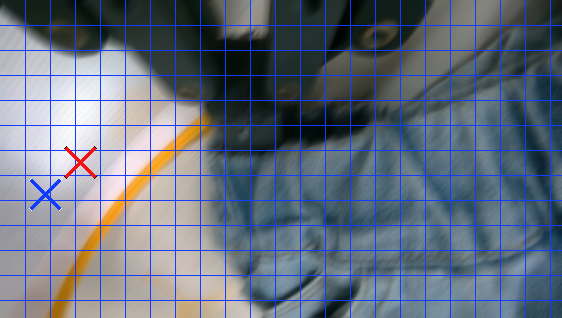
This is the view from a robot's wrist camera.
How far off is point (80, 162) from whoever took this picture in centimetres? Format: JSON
{"result_cm": 12.0}
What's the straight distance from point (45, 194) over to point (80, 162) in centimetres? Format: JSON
{"result_cm": 2.3}
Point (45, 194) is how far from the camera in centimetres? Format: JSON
{"result_cm": 12.4}
